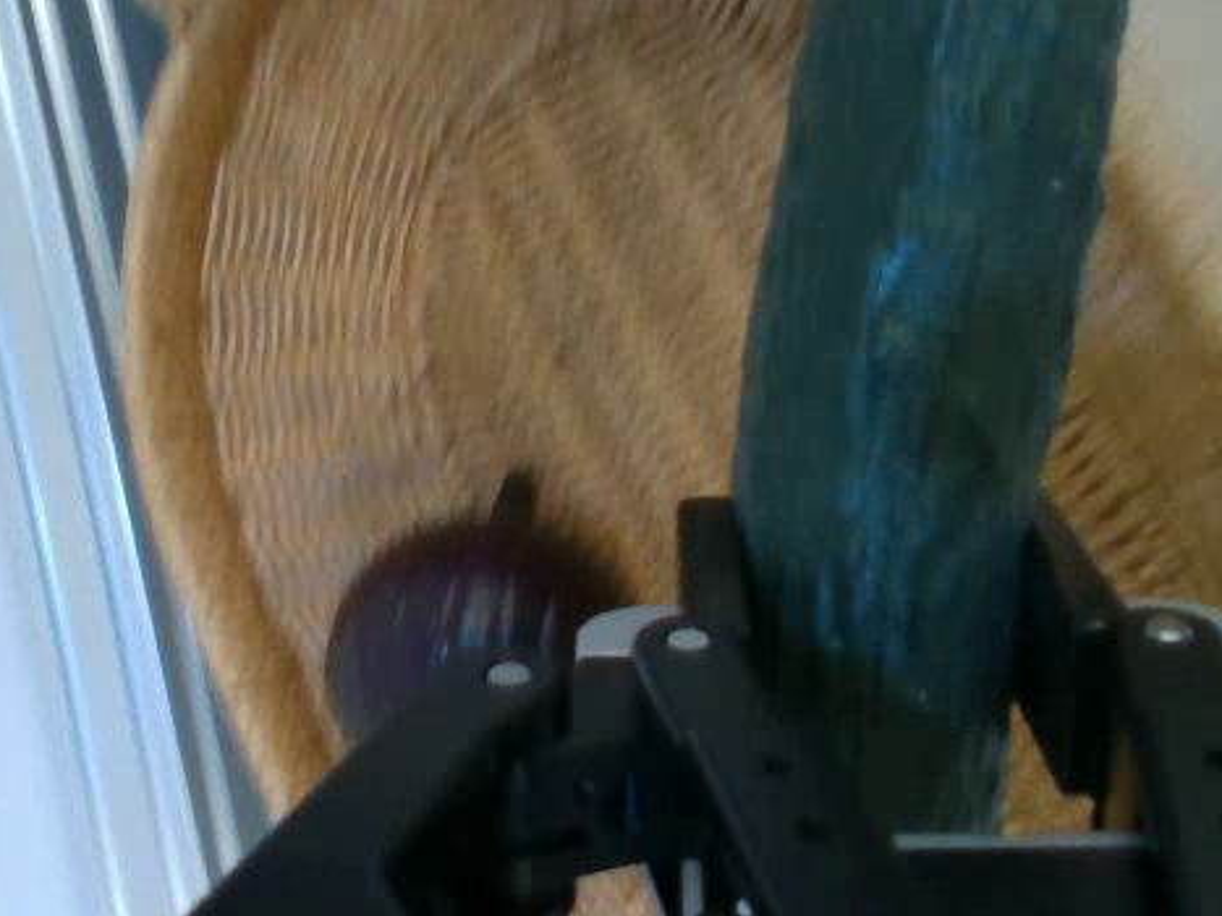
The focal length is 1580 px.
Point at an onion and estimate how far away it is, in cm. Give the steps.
Pixel: (464, 587)
Endpoints: (330, 692), (574, 545)
Span in pixels = sqrt((574 - 330)**2 + (692 - 545)**2) = 285 px
True span ~ 7.0 cm
Distance = focal length * true span / span in pixels = 1580 * 7.0 / 285 = 38.8 cm
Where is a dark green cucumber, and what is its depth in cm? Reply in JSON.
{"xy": [935, 205], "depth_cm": 15.0}
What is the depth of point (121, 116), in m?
0.54
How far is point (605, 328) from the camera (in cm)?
42.2
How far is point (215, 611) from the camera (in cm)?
41.5
